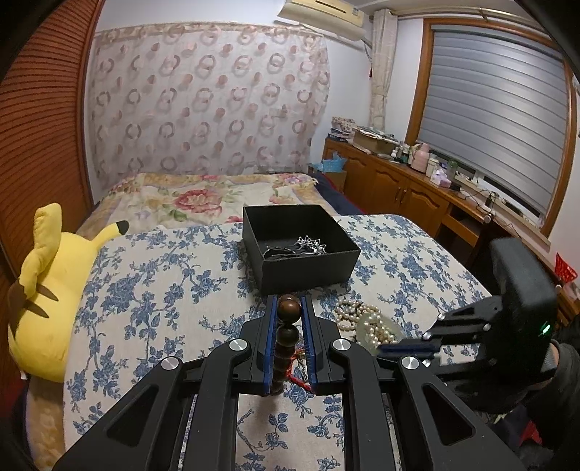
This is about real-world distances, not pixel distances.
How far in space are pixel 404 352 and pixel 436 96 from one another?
2.215 metres

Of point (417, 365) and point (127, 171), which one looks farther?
point (127, 171)

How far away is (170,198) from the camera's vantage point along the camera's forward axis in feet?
3.396

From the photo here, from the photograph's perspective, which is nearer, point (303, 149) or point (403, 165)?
point (403, 165)

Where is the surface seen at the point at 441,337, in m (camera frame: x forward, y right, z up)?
(0.157, 0.139, -0.083)

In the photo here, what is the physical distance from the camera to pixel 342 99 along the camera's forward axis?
197.9 cm

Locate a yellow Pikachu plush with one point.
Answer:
(47,290)

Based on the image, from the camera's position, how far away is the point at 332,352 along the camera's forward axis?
7.6 centimetres

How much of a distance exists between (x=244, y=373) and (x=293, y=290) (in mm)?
208

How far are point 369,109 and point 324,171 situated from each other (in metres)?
1.103

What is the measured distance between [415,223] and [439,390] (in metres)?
1.590

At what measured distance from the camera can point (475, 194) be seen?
1.197 m

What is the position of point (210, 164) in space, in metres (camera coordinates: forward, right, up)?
(1.913, -0.747, 0.778)

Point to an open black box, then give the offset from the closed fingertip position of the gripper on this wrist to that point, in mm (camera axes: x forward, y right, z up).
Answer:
[303, 246], offset (216, 21, 35)

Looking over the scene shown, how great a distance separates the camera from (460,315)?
0.162 m

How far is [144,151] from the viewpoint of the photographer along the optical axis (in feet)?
5.096

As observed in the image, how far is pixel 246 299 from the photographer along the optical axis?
0.258 meters

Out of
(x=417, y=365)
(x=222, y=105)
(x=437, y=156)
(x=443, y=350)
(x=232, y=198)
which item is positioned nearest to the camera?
(x=417, y=365)

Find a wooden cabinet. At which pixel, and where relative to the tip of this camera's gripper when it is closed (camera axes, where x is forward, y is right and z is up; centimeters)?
(395,188), offset (137.6, 79.4, 47.0)

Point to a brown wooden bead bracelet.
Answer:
(288, 328)

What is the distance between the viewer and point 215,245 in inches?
13.01
